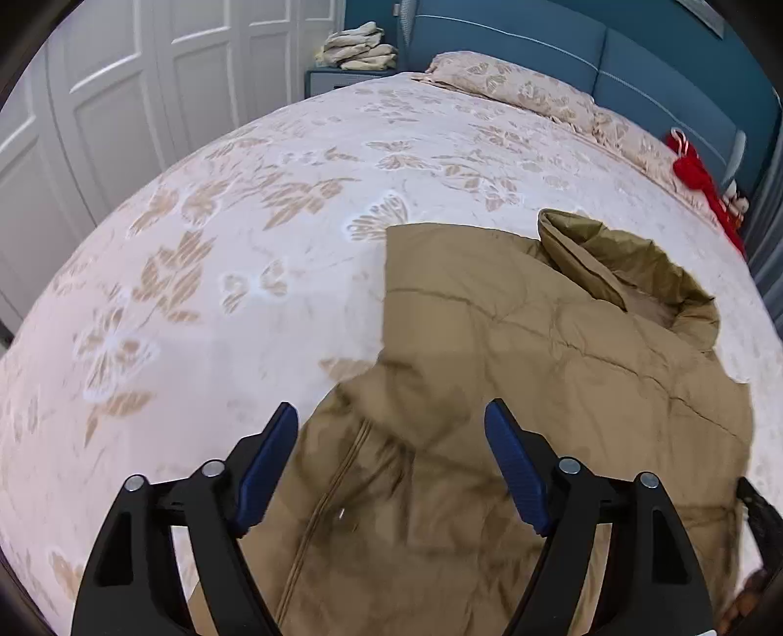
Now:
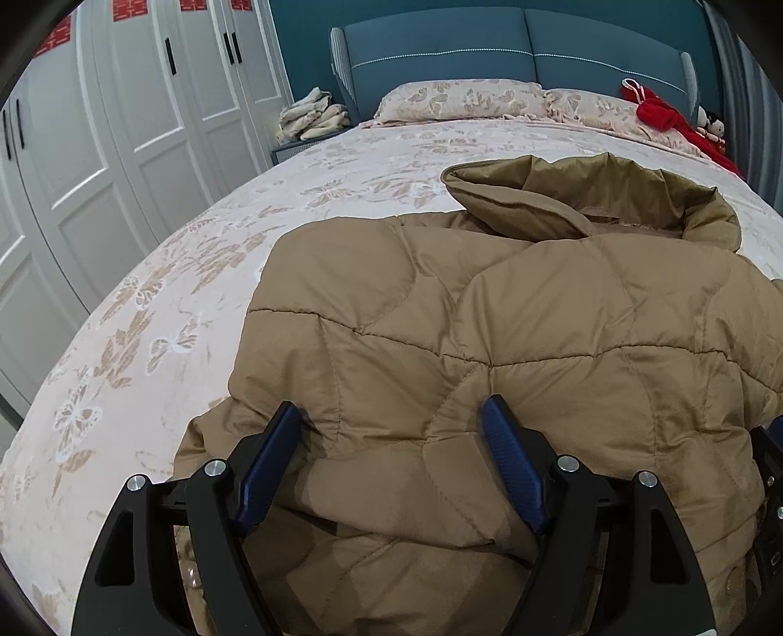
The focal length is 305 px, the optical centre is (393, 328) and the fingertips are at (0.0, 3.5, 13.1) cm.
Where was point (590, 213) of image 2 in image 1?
[620, 275]
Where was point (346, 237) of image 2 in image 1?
[471, 244]
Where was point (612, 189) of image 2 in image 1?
[642, 264]
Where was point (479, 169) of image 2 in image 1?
[564, 218]
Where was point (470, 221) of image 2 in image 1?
[542, 254]
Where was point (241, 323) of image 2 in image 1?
[352, 287]
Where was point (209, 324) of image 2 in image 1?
[301, 274]
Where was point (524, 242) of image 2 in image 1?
[588, 294]
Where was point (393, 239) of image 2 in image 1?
[507, 258]
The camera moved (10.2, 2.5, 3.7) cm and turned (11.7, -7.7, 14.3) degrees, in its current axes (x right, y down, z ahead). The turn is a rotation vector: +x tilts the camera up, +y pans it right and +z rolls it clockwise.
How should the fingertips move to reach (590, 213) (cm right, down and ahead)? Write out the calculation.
Same point in image 1: (620, 275)
Lens distortion: too large to triangulate
Depth ≈ 19.9 cm
Right of the camera ≈ 16.3 cm
Down from the camera ≈ -9.5 cm
From the fingertips = (right, down, depth) - fingertips = (16.3, -9.5, 19.9) - (0.0, 3.5, 13.1) = (16.3, -13.0, 6.8) cm
Would the fingertips close on that exact spot? no
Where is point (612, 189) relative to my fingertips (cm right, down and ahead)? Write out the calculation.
Same point in image 1: (642, 264)
Lens distortion: too large to triangulate
Depth ≈ 18.4 cm
Right of the camera ≈ 18.2 cm
Down from the camera ≈ -11.6 cm
From the fingertips = (right, down, depth) - fingertips = (18.2, -11.6, 18.4) - (0.0, 3.5, 13.1) = (18.2, -15.1, 5.3) cm
Would the fingertips close on that exact spot? no
